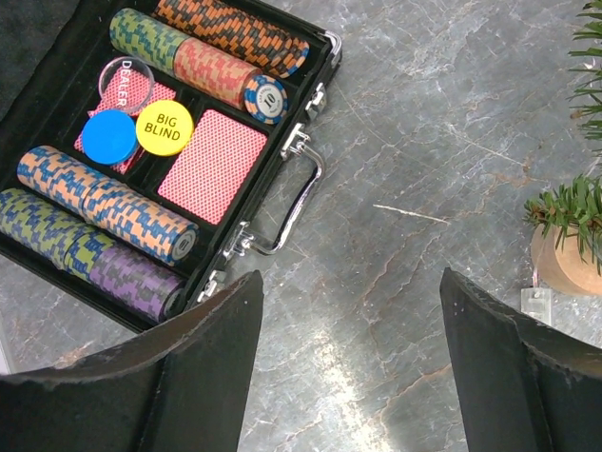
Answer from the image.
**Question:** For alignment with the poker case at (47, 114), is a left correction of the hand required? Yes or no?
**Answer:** yes

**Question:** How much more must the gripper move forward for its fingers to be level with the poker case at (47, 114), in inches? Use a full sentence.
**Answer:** The along-axis distance from the fingertips to the poker case at (47, 114) works out to 9.0 in.

